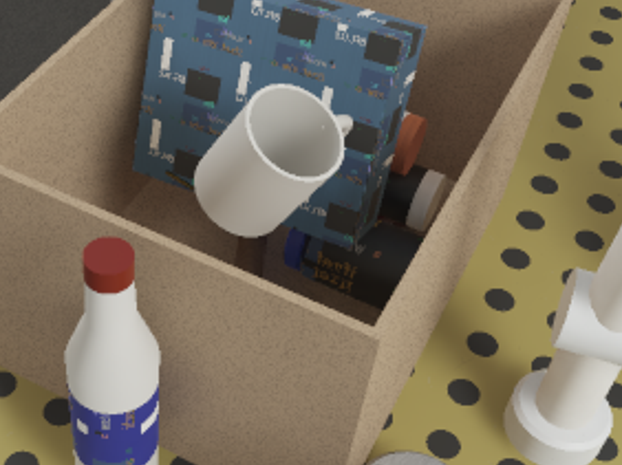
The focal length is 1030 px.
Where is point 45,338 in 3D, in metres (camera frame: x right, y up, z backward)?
(-0.193, -0.077, -0.735)

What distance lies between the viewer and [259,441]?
69.6 centimetres

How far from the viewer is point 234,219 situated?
719 millimetres

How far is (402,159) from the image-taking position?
2.908 feet

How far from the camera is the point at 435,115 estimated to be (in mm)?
963

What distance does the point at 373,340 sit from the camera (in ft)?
1.894

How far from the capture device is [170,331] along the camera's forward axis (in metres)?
0.659

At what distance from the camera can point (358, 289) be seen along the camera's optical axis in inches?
33.30

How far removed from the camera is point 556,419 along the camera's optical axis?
0.773 m

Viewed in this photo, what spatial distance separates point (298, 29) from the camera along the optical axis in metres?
0.753
